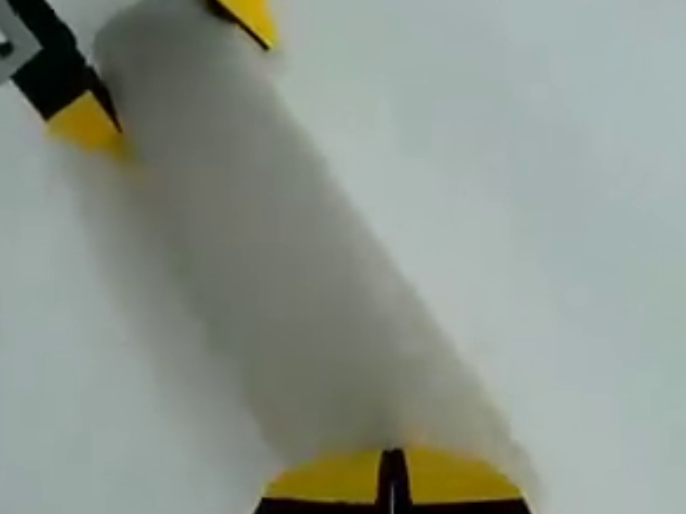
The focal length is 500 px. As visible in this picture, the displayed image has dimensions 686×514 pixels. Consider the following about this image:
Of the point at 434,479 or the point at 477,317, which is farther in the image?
the point at 477,317

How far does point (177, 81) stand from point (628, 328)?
19.3cm

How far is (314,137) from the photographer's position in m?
0.184

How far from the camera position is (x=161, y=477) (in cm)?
15.7

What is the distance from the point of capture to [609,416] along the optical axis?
14.4 cm

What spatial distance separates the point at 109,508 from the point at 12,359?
0.245ft

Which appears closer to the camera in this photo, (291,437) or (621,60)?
(291,437)

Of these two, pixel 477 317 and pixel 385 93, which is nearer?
pixel 477 317

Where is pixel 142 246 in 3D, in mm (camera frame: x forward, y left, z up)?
(181, 77, 3)

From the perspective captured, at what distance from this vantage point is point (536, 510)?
140mm

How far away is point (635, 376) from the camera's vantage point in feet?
0.481

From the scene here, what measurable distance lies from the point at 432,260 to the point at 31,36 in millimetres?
154

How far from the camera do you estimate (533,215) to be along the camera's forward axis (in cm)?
16.6

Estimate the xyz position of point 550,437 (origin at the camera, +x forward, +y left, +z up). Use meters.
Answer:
(0.146, -0.067, -0.060)

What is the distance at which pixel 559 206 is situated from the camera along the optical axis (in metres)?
0.166

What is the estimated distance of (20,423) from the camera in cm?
16.8

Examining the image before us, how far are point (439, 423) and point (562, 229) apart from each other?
79 millimetres

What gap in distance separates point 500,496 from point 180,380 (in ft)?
0.389

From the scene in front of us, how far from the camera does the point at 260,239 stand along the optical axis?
174 mm

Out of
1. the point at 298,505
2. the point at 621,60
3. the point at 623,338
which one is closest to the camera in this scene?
the point at 298,505

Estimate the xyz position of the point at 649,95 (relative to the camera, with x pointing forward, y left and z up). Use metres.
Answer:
(0.174, -0.129, 0.068)

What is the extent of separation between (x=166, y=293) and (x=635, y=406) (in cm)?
17.1

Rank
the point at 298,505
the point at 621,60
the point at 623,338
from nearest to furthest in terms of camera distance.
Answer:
1. the point at 298,505
2. the point at 623,338
3. the point at 621,60
